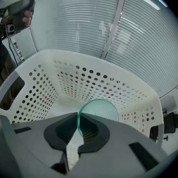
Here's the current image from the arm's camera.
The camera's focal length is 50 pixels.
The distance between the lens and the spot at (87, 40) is 15.1 inches.
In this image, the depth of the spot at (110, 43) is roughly 13.9 inches.
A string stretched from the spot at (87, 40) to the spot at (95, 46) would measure 3.4 inches.
